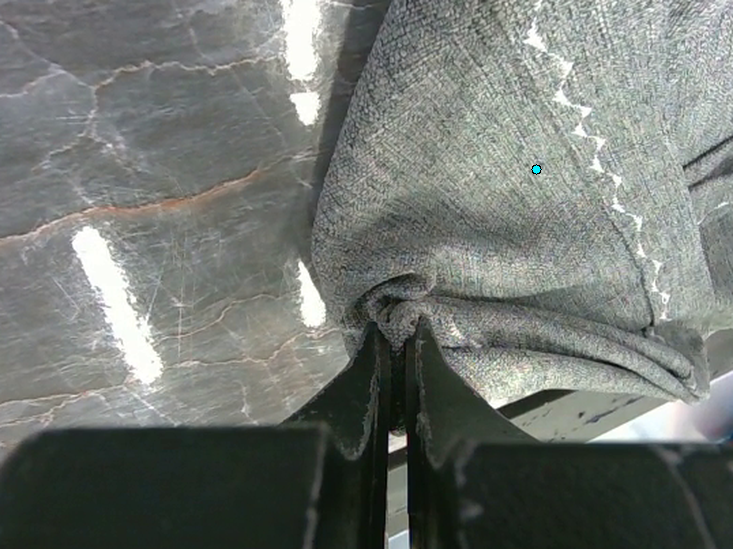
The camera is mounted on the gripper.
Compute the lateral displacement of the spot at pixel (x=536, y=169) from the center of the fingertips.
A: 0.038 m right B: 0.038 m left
A
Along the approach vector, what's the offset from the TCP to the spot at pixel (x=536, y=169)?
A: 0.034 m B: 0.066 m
A
